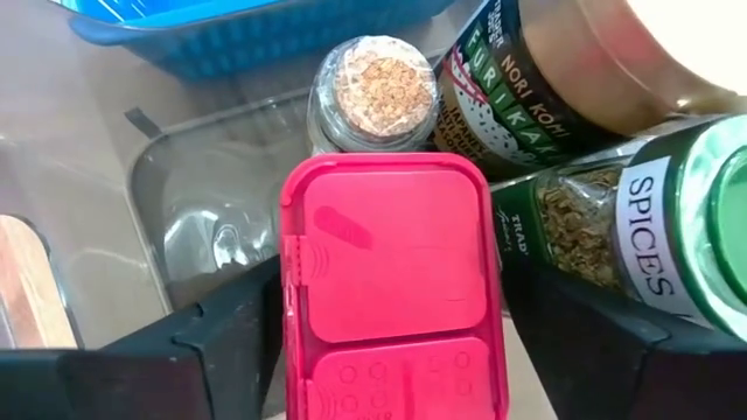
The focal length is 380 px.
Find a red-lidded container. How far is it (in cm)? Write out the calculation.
Pixel: (392, 280)
Edges: (282, 292), (498, 283)
Size in the image = √((498 - 282)² + (292 - 283)²) = 216 px
Actual size ≈ 4.6 cm
Depth = focal length × actual size / size in the image = 380 × 4.6 / 216 = 8.1 cm
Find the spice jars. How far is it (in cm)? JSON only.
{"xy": [618, 222], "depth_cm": 7.7}
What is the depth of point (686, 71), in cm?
6.6
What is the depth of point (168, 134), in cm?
15.5
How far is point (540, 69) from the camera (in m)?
0.086
